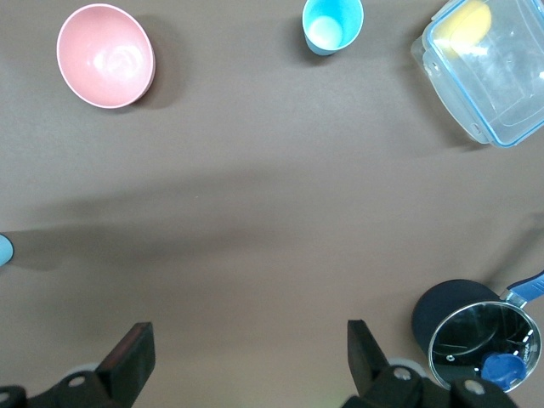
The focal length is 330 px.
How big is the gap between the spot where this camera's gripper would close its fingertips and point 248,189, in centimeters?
39.5

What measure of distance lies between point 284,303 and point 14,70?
58.4cm

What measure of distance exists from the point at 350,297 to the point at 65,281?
51.7 cm

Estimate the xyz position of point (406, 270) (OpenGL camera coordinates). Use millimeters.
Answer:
(233, -115, -576)

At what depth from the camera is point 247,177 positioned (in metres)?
0.54

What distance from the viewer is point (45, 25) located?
49.8 cm

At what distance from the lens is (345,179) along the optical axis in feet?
1.78

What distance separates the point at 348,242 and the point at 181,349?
373 mm

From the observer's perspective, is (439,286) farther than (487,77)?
Yes

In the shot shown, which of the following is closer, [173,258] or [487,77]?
[487,77]

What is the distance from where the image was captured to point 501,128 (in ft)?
1.57

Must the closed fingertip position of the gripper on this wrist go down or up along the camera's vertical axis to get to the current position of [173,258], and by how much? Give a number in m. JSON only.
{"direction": "down", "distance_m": 0.035}

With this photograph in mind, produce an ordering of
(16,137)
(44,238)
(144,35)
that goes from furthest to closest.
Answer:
(44,238) → (16,137) → (144,35)

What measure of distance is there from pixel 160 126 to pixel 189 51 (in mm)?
124

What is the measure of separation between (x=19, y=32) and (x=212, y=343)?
603 millimetres

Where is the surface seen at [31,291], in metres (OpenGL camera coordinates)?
(-0.447, -0.159, -0.599)

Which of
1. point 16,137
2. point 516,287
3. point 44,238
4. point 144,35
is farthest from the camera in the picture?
point 44,238

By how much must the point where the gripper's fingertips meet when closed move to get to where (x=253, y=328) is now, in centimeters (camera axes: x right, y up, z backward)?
(-2.7, -16.8, -44.4)

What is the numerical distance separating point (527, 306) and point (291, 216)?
45.3 centimetres

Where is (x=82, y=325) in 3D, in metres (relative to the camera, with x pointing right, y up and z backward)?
(-0.360, -0.227, -0.614)

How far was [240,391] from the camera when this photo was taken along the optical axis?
639 mm

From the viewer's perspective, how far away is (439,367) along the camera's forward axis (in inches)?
21.36

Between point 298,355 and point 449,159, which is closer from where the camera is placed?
point 449,159

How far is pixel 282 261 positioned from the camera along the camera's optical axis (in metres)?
0.58

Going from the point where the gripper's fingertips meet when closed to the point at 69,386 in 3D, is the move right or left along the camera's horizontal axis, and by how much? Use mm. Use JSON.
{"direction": "left", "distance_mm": 52}

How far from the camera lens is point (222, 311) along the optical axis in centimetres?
60.0

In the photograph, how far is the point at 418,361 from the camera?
24.33 inches
